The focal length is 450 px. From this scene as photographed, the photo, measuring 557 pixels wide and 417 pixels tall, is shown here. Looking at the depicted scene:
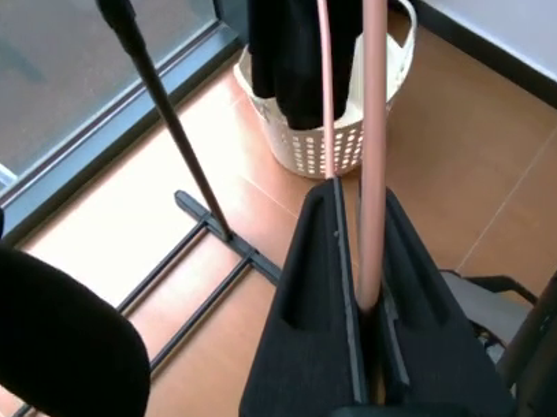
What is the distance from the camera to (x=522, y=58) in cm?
136.9

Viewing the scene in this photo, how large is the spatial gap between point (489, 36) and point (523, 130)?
33.6 cm

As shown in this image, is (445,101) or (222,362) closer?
(222,362)

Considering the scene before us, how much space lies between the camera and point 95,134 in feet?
4.607

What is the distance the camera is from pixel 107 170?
1388mm

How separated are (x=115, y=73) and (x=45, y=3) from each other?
0.307 metres

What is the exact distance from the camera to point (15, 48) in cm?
110.2

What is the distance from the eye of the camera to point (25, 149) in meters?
1.316

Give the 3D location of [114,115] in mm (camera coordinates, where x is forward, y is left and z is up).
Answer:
(1428, 504, 289)

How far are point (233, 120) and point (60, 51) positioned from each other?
0.498 metres

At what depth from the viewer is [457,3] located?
1429 mm

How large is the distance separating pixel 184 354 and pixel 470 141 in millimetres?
1050

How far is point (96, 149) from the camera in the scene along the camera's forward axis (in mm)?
1374

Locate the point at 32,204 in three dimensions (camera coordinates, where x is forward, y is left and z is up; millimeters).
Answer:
(1305, 687, 11)

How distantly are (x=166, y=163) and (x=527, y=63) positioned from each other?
1.184 m

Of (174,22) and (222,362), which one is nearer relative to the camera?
(222,362)

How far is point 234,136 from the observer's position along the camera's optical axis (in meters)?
1.414

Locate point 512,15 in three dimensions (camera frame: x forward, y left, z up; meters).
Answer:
(1.309, -0.722, 0.596)

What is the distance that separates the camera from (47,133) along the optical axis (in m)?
1.333

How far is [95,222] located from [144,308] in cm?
30.2
